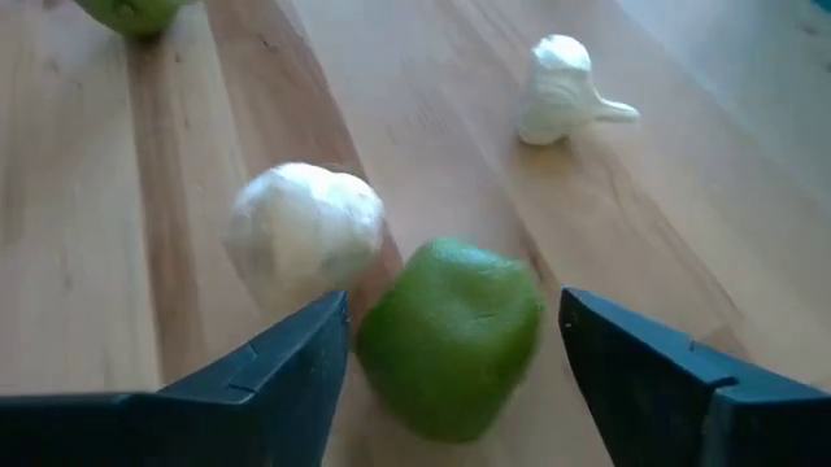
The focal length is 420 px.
The sideways direction that takes the gripper toward the garlic bulb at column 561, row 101 is right.
The position of the green lime at column 446, row 344, relative to the garlic bulb at column 561, row 101 in the camera's left/right, up/down and forward/back directions, is 40 millimeters to the left, 69 millimeters down and 42 millimeters back.
